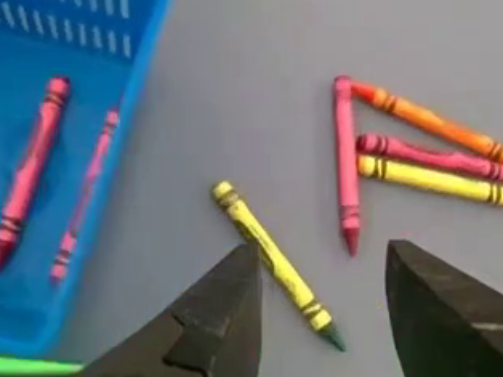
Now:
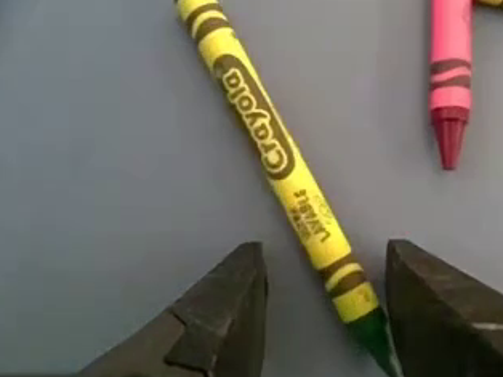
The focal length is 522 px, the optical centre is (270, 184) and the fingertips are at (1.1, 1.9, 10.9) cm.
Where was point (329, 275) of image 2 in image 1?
[305, 308]
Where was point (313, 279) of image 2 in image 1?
[296, 311]
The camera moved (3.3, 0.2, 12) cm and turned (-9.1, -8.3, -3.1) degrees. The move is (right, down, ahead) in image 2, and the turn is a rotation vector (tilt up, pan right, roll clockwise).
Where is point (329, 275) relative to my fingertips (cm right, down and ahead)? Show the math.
Same point in image 1: (305, 308)
Lens distortion: small
Without the rotation = (305, 308) rotated by (9.1, 8.3, 3.1) degrees = (376, 228)
Parallax in x = 376 − 329 = 47 px
Pixels from centre = 376 − 270 = 106 px
Depth = (focal length × move right − pixels from centre × move ahead) ÷ parallax = (522 × 3.3 − 106 × 12) ÷ 47 = (1722.6 − 1272) ÷ 47 = 450.6 ÷ 47 = 9.6 cm
Right of the camera = (x − centre x) × depth ÷ focal length = (329 − 270) × 9.6 ÷ 522 = 1.1 cm
Down from the camera = (y − centre y) × depth ÷ focal length = (275 − 184) × 9.6 ÷ 522 = 1.7 cm
From the fingertips = (right, down, depth) − fingertips = (1.1, 1.7, 9.6) − (1.1, 1.9, 10.9) = (0.0, -0.2, -1.3) cm
Would closing now pinch that exact spot? yes
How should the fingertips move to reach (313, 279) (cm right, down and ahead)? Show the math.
Same point in image 1: (296, 311)
Lens distortion: small
Without the rotation = (296, 311) rotated by (9.1, 8.3, 3.1) degrees = (367, 230)
Parallax in x = 367 − 313 = 54 px
Pixels from centre = 367 − 270 = 97 px
Depth = (focal length × move right − pixels from centre × move ahead) ÷ parallax = (522 × 3.3 − 97 × 12) ÷ 54 = (1722.6 − 1164) ÷ 54 = 558.6 ÷ 54 = 10.3 cm
Right of the camera = (x − centre x) × depth ÷ focal length = (313 − 270) × 10.3 ÷ 522 = 0.8 cm
Down from the camera = (y − centre y) × depth ÷ focal length = (279 − 184) × 10.3 ÷ 522 = 1.9 cm
From the fingertips = (right, down, depth) − fingertips = (0.8, 1.9, 10.3) − (1.1, 1.9, 10.9) = (-0.3, 0.0, -0.6) cm
Would closing now pinch that exact spot? yes
